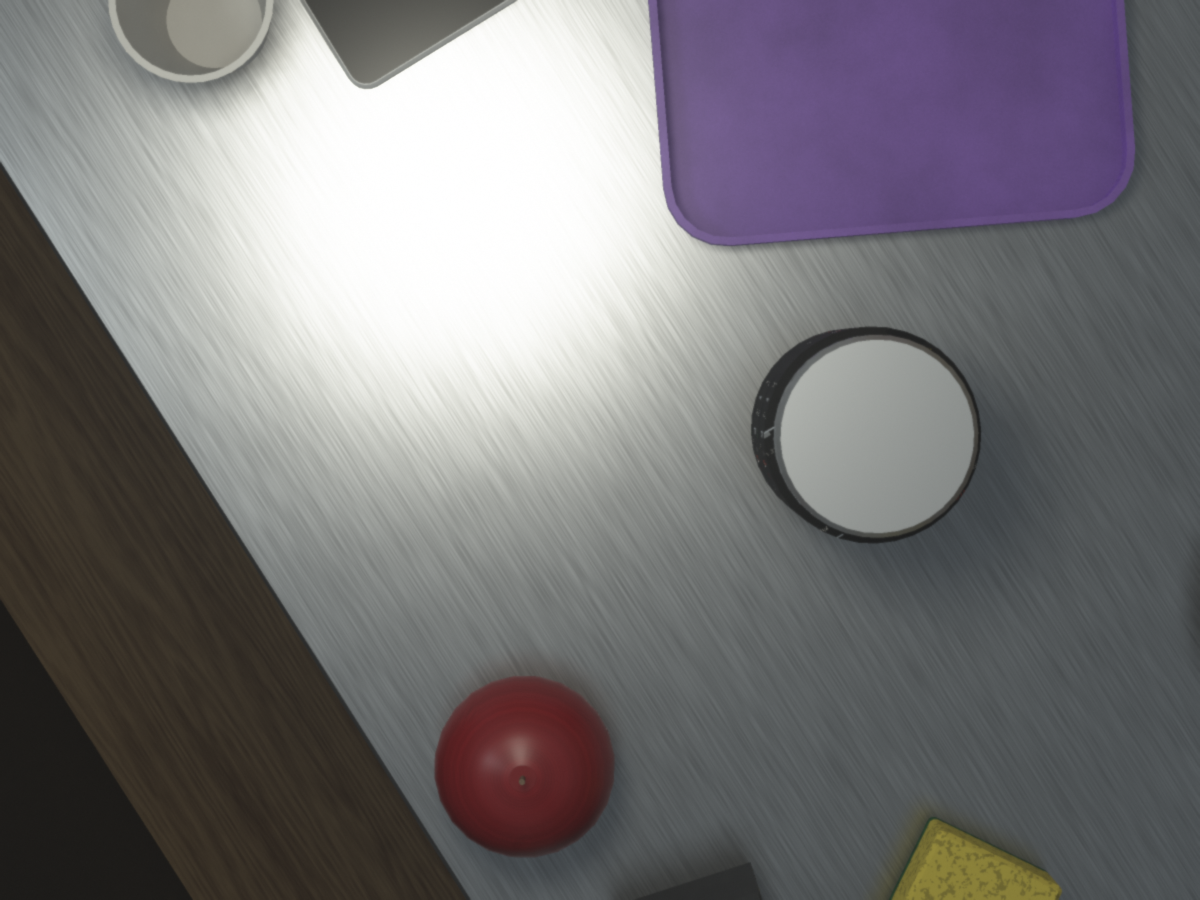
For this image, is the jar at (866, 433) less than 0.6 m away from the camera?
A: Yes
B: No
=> B
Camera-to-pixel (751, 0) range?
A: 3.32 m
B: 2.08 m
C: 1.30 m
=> C
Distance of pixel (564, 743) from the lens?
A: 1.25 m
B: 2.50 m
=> A
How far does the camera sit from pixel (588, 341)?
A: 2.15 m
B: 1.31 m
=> B
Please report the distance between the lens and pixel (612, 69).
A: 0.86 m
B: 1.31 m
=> B
